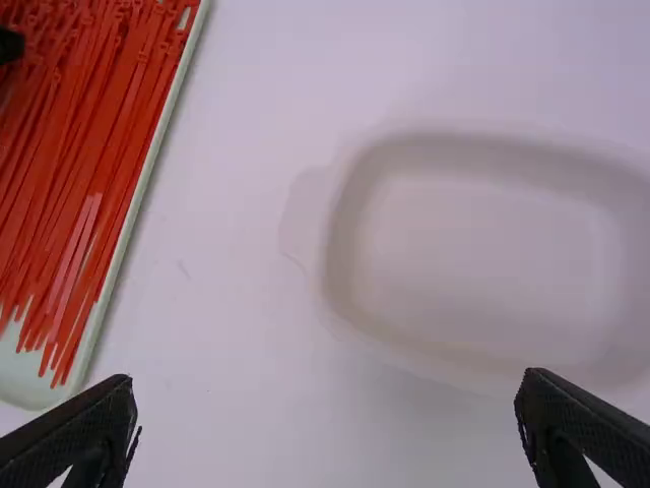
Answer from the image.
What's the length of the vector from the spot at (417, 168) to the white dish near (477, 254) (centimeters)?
6.8 centimeters

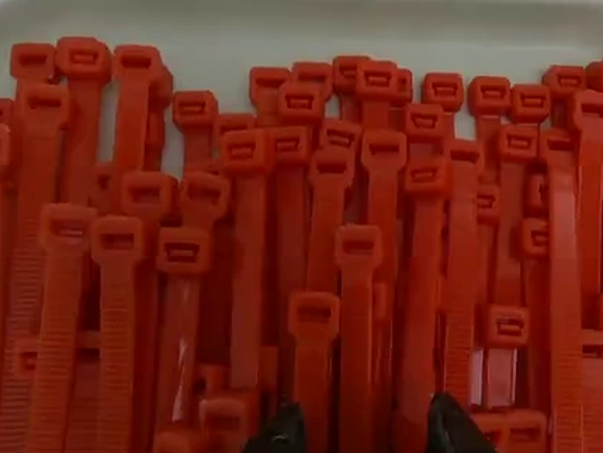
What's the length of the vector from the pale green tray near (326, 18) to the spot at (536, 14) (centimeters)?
5.0 centimeters

